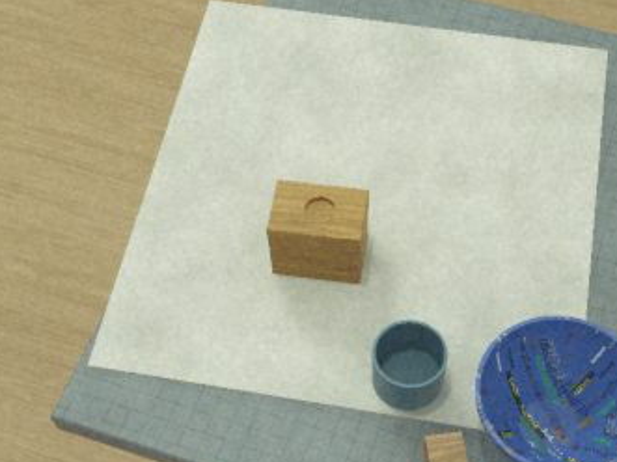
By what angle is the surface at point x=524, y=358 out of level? 58°.
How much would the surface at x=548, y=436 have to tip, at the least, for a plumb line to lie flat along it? 90°.
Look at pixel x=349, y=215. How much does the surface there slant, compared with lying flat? 0°.
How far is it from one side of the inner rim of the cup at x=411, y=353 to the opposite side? 2.1in.
